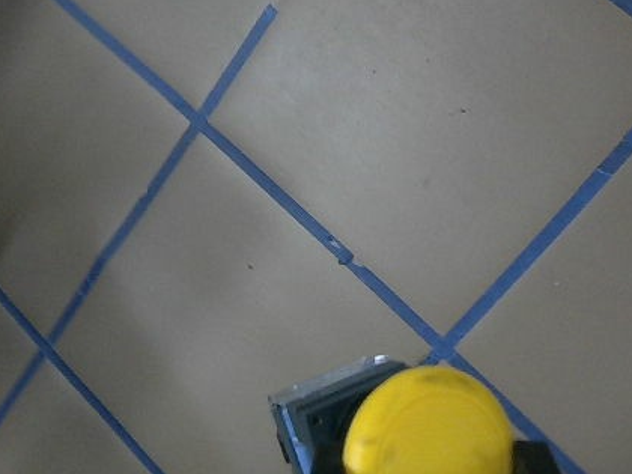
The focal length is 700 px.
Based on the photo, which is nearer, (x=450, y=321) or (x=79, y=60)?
(x=450, y=321)

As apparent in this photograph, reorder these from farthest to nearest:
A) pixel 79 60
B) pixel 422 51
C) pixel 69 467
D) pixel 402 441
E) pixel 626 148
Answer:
pixel 69 467, pixel 79 60, pixel 422 51, pixel 626 148, pixel 402 441

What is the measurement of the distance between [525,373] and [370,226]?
0.471ft

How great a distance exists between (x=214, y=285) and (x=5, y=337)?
232mm

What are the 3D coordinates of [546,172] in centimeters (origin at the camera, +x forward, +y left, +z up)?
(42.9, -14.5, 4.1)

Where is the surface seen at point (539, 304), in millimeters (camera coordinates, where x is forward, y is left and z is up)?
(440, -144, -44)

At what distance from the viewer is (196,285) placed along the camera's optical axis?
0.553 metres

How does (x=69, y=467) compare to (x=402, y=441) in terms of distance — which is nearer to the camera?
(x=402, y=441)

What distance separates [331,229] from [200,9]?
0.190m

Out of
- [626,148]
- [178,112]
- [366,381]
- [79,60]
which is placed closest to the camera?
[366,381]

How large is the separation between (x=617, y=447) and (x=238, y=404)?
0.913 ft

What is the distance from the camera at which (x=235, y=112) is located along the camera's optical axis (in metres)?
0.521

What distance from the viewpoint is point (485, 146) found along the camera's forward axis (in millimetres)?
444

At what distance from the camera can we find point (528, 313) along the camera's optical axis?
44.4 centimetres

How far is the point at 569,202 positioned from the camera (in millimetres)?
425

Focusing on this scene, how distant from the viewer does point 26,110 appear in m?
0.608

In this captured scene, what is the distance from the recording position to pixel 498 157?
0.441 meters

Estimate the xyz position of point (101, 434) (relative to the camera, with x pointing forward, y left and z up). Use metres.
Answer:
(0.615, 0.182, -0.168)

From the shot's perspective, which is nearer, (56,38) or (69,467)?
(56,38)

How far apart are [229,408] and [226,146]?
20.3cm

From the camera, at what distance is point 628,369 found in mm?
421

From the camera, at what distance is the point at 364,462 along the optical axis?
145 mm

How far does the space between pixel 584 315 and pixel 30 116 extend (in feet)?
1.537
